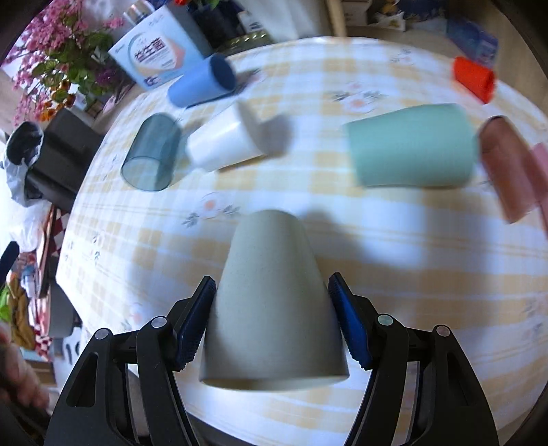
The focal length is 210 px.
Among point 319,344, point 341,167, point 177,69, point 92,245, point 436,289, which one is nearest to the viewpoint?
point 319,344

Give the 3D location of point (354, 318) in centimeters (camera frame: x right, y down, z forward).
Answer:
(3.4, 3.6, 7.5)

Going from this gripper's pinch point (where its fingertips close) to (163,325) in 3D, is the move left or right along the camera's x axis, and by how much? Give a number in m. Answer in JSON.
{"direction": "left", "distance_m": 0.042}

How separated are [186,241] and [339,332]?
18.1 cm

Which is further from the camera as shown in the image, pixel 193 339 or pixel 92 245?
pixel 92 245

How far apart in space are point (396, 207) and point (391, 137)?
64 millimetres

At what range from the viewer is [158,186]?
0.816 feet

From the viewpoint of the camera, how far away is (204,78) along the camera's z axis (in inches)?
9.33

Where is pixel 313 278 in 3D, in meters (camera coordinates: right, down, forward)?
(0.020, 0.024, 0.097)

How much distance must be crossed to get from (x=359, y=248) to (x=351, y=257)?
0.033 feet

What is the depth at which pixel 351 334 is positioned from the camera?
0.075 metres

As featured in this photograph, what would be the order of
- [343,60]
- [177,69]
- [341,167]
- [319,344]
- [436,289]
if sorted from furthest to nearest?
[177,69] > [343,60] > [341,167] > [436,289] > [319,344]

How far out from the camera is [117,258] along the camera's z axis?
0.248 m

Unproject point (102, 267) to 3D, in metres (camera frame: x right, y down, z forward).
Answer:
(-0.269, 0.063, 0.257)

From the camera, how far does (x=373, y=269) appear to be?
0.151 meters

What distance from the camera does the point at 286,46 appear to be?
0.292m

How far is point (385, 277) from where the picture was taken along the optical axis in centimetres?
14.5

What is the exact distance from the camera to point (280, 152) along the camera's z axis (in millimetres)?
214

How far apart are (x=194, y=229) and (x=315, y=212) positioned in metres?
0.126

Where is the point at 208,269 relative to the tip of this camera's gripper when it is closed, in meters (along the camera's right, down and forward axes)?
(-0.060, 0.003, 0.066)

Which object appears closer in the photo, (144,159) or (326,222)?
(326,222)

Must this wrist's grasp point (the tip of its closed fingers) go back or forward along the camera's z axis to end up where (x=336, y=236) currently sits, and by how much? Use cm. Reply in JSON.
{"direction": "forward", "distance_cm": 4.0}

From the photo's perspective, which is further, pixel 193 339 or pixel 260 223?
pixel 260 223

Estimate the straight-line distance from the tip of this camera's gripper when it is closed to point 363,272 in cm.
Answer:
7.6

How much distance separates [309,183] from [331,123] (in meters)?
0.082

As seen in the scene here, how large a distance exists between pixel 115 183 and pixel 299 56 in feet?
1.336

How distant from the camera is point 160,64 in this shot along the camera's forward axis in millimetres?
422
